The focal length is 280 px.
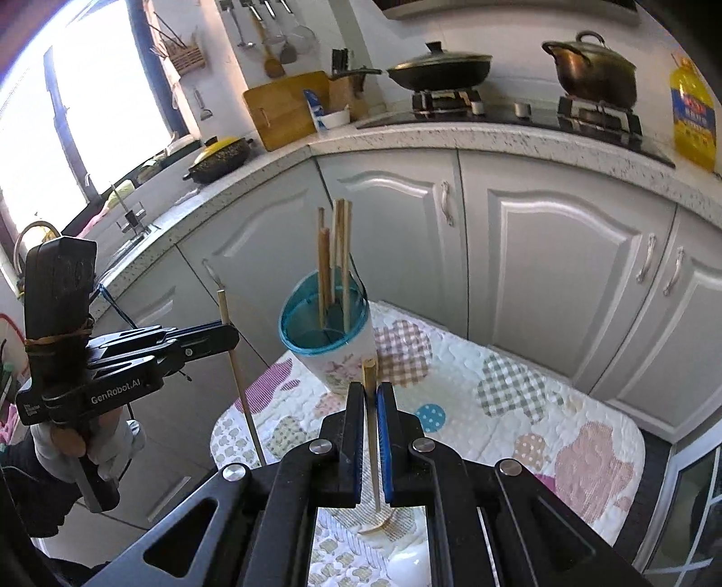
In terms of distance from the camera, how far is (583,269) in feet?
1.407

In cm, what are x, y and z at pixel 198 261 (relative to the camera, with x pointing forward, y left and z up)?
(59.7, 41.5, 14.8)

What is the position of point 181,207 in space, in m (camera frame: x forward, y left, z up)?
(0.665, 0.558, 0.344)

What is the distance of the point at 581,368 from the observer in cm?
58.5

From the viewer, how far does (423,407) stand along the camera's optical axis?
0.352 metres

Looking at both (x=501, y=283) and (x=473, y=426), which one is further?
(x=501, y=283)

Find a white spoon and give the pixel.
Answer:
(407, 565)

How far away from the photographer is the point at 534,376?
327mm

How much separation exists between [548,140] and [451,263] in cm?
42.4

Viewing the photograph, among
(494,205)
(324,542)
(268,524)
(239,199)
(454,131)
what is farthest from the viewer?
(239,199)

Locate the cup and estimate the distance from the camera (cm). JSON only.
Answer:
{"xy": [325, 334], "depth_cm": 36.2}

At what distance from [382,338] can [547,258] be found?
1.278ft

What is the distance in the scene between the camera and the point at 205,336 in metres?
0.168

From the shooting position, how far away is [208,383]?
0.717 meters

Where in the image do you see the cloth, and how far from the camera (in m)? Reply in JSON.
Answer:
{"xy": [496, 383], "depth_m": 0.343}

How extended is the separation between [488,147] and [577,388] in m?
0.704

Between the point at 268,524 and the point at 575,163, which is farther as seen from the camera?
the point at 575,163

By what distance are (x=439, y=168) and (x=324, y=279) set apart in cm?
37.0

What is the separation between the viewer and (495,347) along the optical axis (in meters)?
0.802

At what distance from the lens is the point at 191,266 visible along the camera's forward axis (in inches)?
23.12
